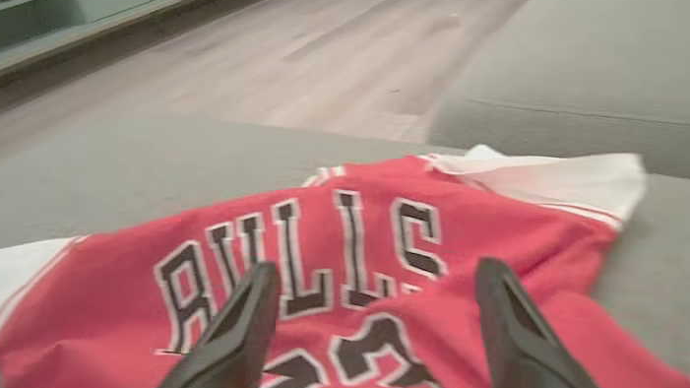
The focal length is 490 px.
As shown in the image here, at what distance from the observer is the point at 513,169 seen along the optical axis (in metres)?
0.283

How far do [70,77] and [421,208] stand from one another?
2249 millimetres

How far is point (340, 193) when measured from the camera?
240 mm

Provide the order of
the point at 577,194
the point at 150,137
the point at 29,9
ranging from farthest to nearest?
the point at 29,9, the point at 150,137, the point at 577,194

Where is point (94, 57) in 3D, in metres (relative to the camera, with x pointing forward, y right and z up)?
(2.318, -1.138, 0.618)

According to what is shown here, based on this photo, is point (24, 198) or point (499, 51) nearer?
point (24, 198)

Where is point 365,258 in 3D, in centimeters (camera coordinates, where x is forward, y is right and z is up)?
(23.0, 1.0, -3.1)

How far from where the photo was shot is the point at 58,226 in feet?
1.166

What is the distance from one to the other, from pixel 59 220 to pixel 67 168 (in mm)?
104

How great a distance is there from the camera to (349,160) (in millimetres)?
387

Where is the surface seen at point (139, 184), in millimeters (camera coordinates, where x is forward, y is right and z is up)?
(393, -162, 7)

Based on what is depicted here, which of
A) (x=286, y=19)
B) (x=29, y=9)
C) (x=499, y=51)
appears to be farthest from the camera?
(x=286, y=19)

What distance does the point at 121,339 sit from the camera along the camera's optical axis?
230 millimetres

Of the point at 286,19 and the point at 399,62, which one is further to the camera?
the point at 286,19

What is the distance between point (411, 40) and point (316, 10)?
801mm

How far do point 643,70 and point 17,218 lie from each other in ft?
1.946

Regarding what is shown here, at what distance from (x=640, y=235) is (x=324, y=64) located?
1.616m

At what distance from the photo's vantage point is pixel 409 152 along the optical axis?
418mm

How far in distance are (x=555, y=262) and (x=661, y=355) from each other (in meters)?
0.057

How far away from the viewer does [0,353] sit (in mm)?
222

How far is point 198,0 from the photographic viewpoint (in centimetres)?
292.1

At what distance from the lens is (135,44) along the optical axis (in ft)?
7.898

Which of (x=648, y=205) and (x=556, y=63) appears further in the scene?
(x=556, y=63)
